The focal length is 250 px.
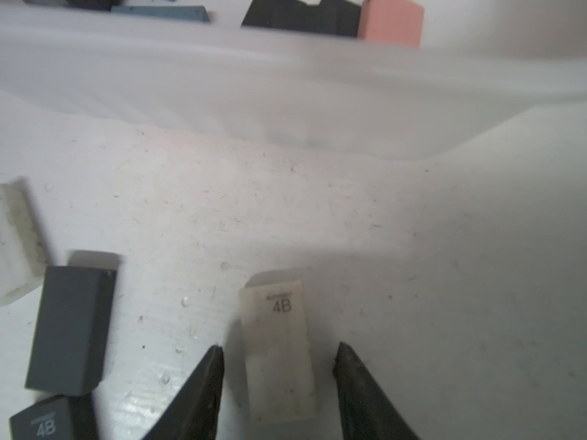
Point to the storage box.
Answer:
[267,76]

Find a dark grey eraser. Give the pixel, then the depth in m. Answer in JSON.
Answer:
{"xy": [71, 327], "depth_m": 0.092}

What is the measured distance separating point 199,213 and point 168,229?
15 mm

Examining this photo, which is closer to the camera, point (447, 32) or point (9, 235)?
point (9, 235)

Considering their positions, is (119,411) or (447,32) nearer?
(119,411)

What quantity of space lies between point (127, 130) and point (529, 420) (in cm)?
20.1

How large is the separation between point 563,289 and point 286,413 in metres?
0.118

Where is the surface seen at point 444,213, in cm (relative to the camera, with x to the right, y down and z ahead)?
(6.4, -0.3, 11.0)

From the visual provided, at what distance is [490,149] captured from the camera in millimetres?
114

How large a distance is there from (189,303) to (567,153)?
0.173m

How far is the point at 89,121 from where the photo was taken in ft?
0.368

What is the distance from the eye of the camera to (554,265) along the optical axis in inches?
4.24

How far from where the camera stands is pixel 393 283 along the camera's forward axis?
0.346 feet

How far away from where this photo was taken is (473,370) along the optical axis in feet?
0.333

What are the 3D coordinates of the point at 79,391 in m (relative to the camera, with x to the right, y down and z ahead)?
(-0.082, 0.061, 0.089)

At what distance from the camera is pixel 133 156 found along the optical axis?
0.362ft

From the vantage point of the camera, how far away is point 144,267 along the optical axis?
0.104m

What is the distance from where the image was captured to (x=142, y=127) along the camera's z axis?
11.2 centimetres
